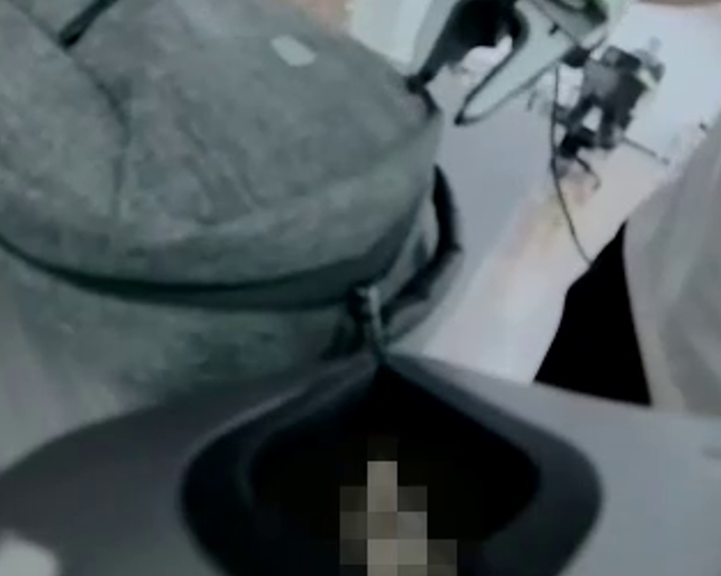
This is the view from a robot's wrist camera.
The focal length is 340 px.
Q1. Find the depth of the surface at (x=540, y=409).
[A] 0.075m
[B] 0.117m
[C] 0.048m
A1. A

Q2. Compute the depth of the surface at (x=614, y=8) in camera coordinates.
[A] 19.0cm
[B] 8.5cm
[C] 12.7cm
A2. C

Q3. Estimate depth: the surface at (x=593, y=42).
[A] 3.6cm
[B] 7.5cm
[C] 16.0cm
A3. C

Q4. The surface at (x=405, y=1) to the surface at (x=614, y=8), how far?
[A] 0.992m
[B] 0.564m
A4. A

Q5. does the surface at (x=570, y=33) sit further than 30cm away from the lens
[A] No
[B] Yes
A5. A

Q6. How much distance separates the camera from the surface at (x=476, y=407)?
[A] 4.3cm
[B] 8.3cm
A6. B

